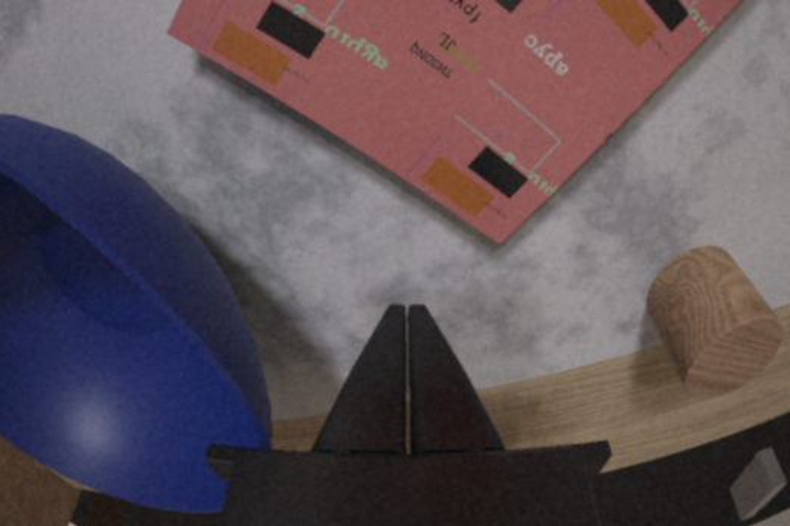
The left/right gap between the gripper fingers and the cylinder at (x=712, y=322) measures 4.4 inches right.
The lateral move that lines the hand up with the bowl at (x=78, y=316) is 6.7 inches left.
In this image, the depth of the bowl at (x=78, y=316) is roughly 7.1 inches.
The distance from the fingertips to the spot at pixel (x=581, y=211) is 3.0 inches.
